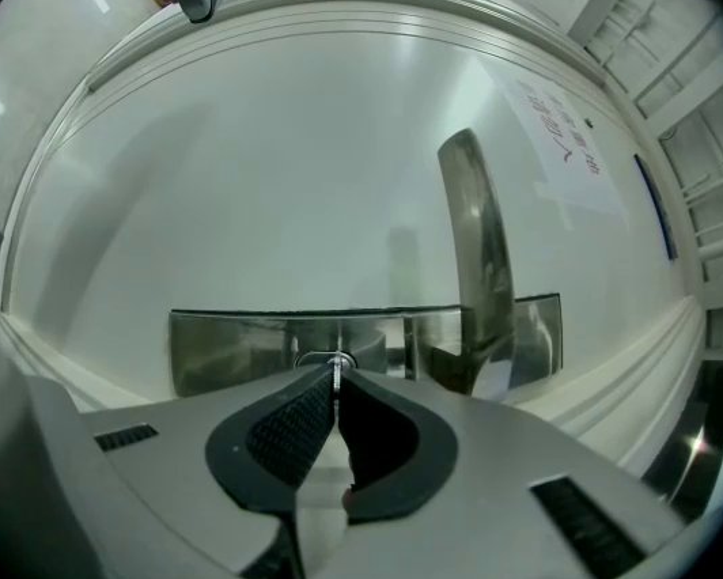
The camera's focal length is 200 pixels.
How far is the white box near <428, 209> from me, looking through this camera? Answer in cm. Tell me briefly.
This image doesn't seem to have a white box in it.
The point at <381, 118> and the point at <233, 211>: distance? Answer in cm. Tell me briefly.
The point at <381, 118> and the point at <233, 211> are 16.6 cm apart.
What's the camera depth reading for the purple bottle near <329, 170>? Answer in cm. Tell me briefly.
There isn't a purple bottle in this view.
